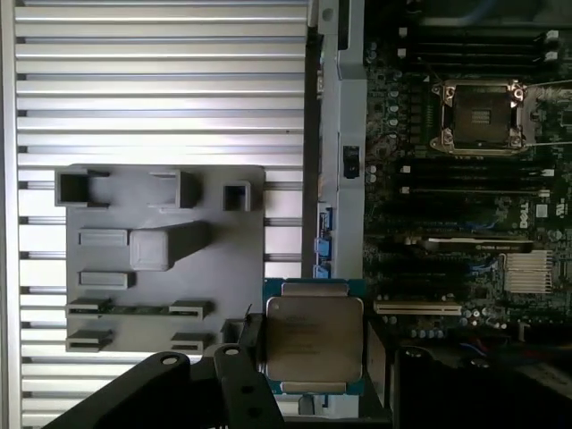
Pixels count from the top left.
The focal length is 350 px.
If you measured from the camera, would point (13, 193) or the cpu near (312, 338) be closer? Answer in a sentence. The cpu near (312, 338) sits closer.
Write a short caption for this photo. A robot gripper holds a processor beside an open Dell computer.
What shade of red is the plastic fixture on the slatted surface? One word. Grey
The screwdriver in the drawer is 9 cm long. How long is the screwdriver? The screwdriver is 9 cm long.
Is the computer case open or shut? The computer case is open, with its motherboard exposed.
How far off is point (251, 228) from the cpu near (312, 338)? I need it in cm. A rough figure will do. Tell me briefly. Around 24 centimetres, point to point.
